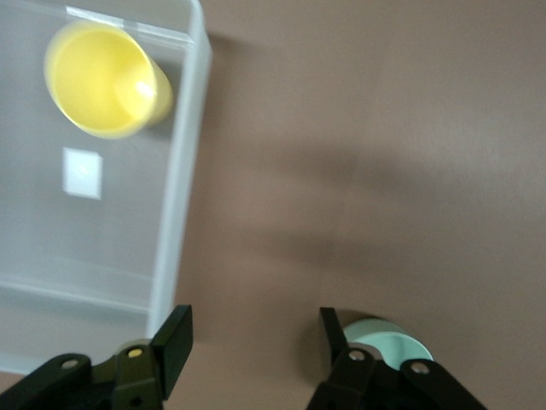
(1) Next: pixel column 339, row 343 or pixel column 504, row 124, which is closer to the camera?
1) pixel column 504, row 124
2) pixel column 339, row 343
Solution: 2
